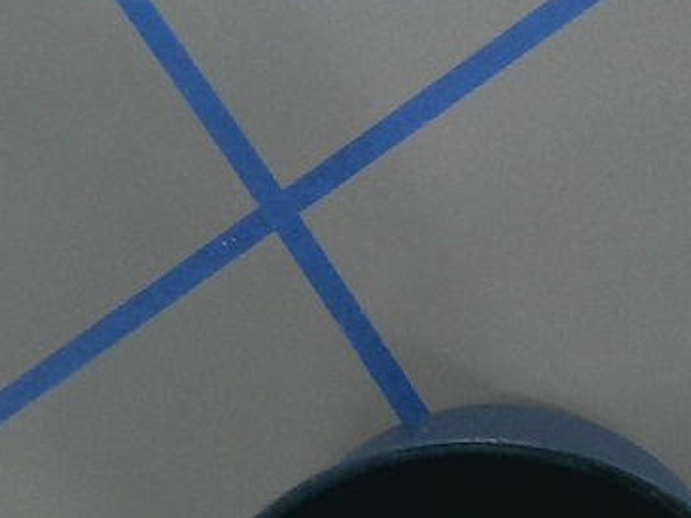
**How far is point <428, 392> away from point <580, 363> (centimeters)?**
4.9 cm.

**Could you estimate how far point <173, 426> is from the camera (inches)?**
11.6 in.

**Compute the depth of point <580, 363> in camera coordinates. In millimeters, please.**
267 mm.

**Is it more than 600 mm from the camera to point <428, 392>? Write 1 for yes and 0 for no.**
0

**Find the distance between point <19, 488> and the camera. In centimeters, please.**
30.5 cm.

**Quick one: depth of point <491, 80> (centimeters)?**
27.2 cm.

